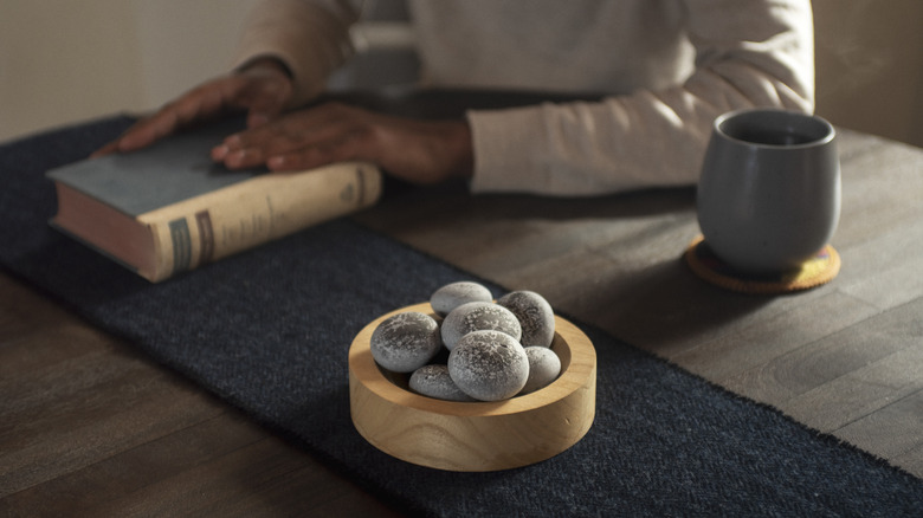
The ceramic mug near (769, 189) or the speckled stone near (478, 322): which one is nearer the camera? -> the speckled stone
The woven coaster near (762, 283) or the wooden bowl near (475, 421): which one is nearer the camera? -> the wooden bowl
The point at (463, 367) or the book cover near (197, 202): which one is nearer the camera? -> the point at (463, 367)
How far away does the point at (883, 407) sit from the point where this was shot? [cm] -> 76 cm
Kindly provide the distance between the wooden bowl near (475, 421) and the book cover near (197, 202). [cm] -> 32 cm
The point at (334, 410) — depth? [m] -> 0.77 m
